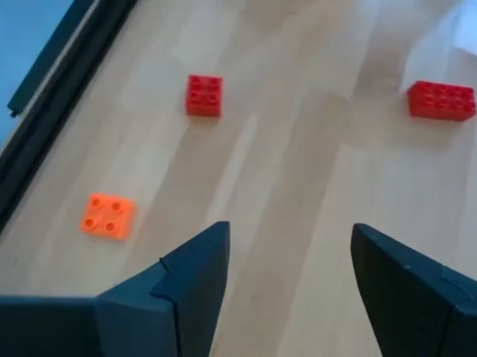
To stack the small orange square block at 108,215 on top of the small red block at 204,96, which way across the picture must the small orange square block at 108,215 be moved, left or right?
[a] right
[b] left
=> a
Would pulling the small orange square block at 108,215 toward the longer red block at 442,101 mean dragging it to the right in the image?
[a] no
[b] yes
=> b
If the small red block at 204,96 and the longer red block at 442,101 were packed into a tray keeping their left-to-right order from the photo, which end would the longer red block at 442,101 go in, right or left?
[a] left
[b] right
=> b
